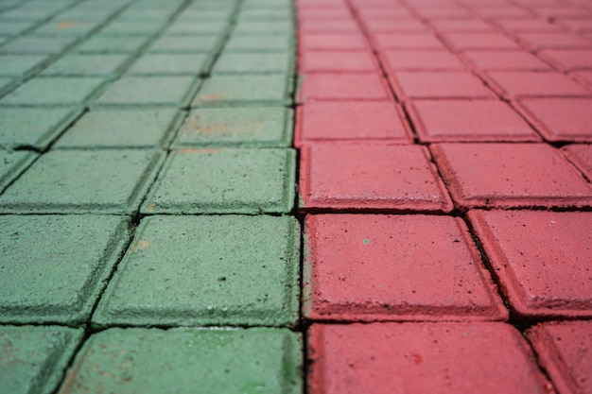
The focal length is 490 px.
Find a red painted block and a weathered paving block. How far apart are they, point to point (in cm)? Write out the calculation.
Red painted block: pixel (382, 267), depth ≈ 51.2 cm
Weathered paving block: pixel (206, 272), depth ≈ 51.0 cm
Gap in the image plane ≈ 18.5 cm
Depth gap = 51.2 - 51.0 = 0.2 cm
Distance = sqrt(gap in the image plane^2 + depth gap^2) = sqrt(18.5^2 + 0.2^2) = 18.5 cm
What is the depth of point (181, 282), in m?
0.499
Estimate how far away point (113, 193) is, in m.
0.623
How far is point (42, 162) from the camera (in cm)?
69.0
